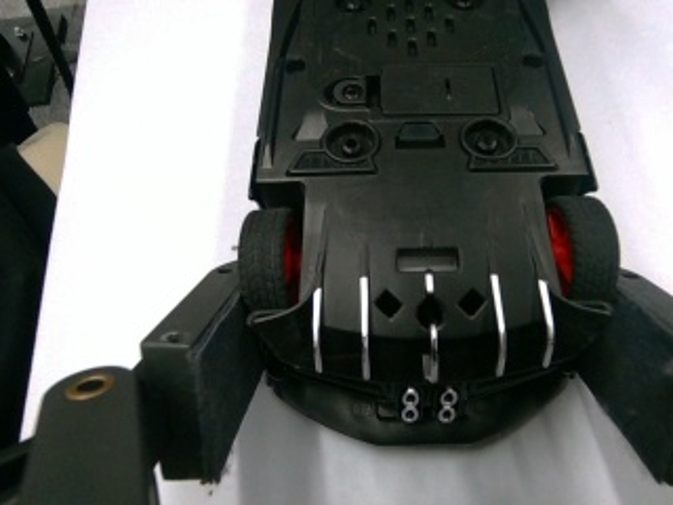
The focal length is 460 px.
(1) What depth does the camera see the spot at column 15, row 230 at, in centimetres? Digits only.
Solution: 21.1
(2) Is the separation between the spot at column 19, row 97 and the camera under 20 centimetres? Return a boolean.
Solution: false
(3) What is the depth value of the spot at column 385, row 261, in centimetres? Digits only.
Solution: 7.0
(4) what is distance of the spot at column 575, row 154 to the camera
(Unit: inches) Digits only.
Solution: 3.0
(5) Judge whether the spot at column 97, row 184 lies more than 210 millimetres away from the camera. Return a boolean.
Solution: false
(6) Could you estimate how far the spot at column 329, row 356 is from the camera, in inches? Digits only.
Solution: 2.7
